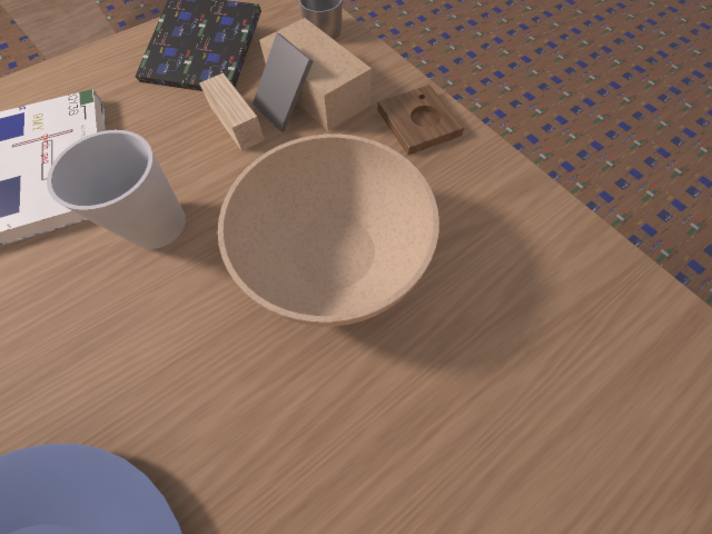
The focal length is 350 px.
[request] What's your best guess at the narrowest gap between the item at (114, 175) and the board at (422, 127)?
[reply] 21.8 centimeters
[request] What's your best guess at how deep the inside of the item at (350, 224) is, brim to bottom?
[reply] 5.5 centimeters
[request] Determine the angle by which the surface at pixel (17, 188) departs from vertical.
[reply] 90°
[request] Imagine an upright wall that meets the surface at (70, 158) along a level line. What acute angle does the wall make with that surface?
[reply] 9°
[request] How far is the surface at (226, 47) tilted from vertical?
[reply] 79°
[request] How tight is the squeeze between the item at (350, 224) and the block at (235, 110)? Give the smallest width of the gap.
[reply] 7.8 centimeters
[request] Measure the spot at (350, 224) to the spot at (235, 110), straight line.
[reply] 16.3 centimeters
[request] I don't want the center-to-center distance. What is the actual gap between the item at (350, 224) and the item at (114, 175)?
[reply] 5.3 centimeters
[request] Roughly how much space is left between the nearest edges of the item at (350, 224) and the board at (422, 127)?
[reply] 6.3 centimeters
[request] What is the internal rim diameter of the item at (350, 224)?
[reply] 15.0 centimeters
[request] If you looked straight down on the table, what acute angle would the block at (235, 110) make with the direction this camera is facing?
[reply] 33°
